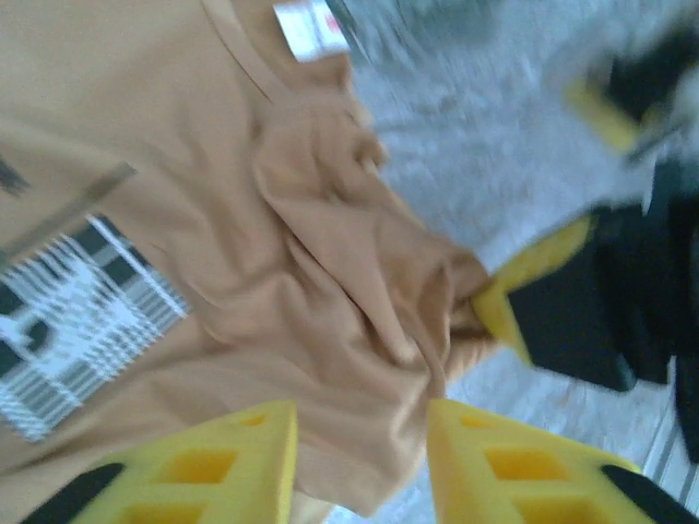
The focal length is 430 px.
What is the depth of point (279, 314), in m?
0.204
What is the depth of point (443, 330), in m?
0.191
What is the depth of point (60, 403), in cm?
16.4
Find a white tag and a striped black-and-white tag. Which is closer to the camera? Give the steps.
White tag: pixel (309, 24), depth ≈ 23.8 cm
Striped black-and-white tag: pixel (85, 305), depth ≈ 17.3 cm
Depths: 17.3 < 23.8
Closer to the camera: striped black-and-white tag
